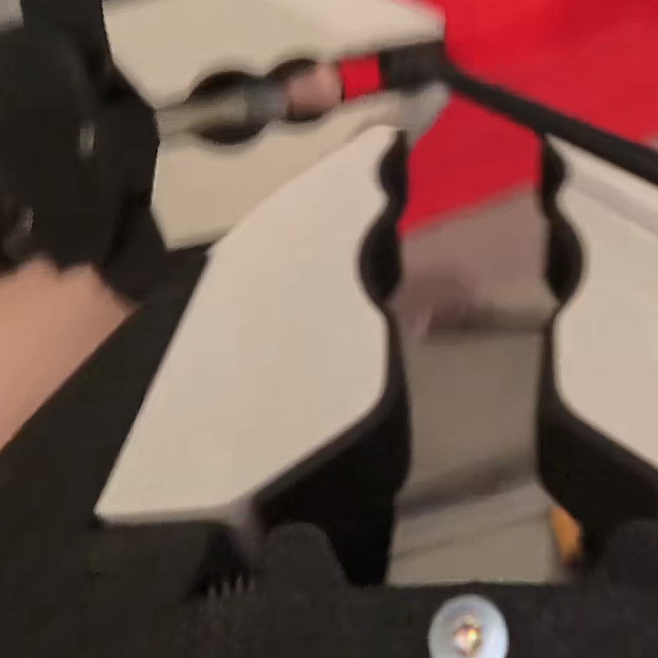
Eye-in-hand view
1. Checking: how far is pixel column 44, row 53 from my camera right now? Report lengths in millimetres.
192 mm
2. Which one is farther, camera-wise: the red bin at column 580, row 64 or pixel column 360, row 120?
the red bin at column 580, row 64
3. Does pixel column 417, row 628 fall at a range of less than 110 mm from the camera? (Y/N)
Y
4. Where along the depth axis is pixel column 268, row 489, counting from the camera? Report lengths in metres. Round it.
0.07 m
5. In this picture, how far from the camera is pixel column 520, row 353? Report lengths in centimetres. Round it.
36 cm
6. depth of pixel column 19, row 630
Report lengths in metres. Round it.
0.07 m
